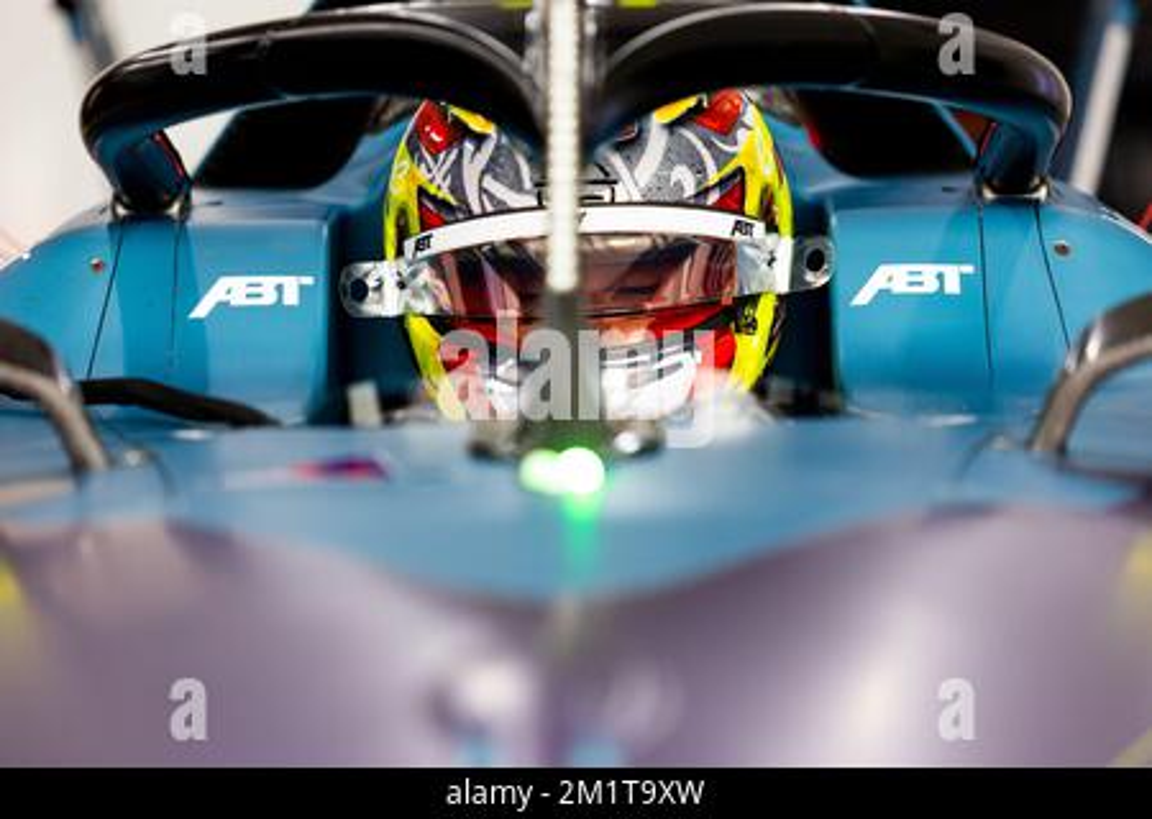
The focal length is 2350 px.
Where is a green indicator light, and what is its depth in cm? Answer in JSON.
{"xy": [561, 472], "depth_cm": 105.7}
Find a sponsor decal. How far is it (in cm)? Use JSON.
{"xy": [252, 293], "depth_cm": 158.9}
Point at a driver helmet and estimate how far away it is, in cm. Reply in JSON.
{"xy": [620, 254], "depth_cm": 140.4}
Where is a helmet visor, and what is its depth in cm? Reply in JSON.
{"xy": [608, 262], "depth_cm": 140.5}
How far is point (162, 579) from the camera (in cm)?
100.9
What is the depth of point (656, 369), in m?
1.429
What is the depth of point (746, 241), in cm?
144.3
